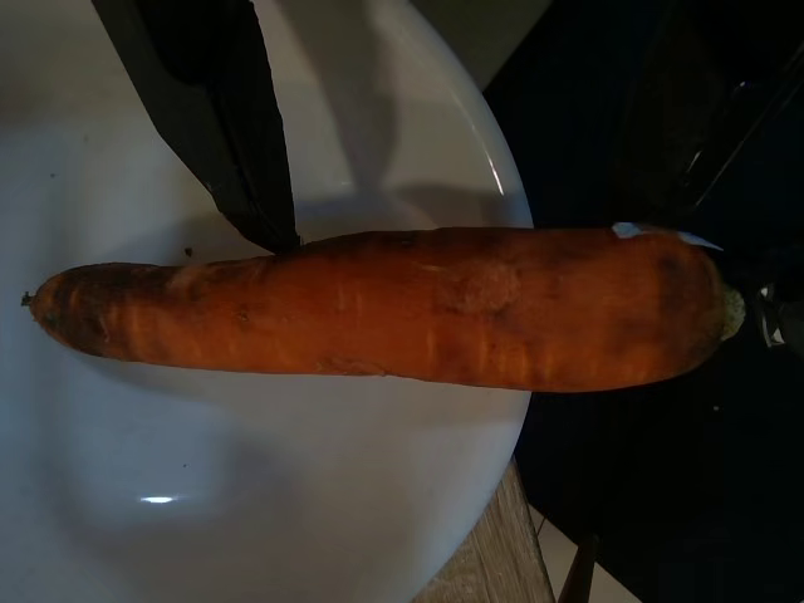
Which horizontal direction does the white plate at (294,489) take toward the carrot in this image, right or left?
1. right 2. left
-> 1. right
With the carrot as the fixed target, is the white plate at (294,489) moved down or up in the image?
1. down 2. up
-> 2. up
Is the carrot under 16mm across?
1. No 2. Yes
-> 1. No
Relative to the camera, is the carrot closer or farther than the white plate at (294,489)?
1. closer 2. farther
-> 1. closer
